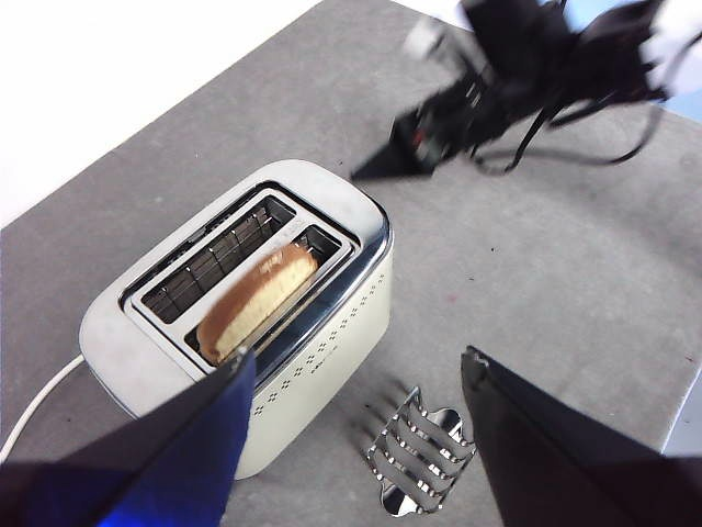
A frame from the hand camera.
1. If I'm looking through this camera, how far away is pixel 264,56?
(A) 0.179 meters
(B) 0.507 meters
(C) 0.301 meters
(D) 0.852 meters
D
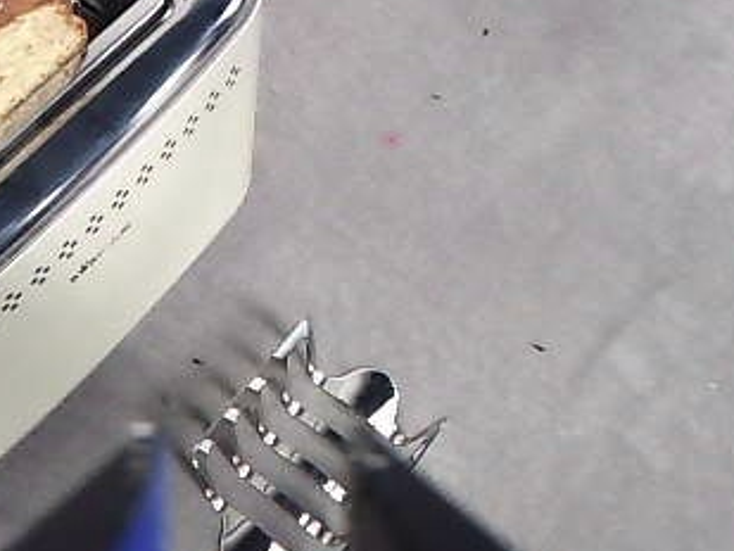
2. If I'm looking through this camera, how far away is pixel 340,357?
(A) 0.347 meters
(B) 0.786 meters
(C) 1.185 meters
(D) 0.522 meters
D
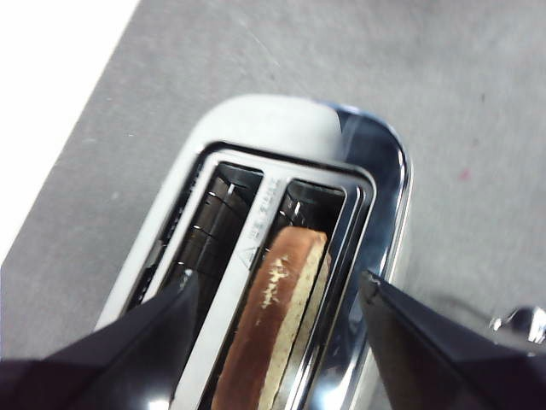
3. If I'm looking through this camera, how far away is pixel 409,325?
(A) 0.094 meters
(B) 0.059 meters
A
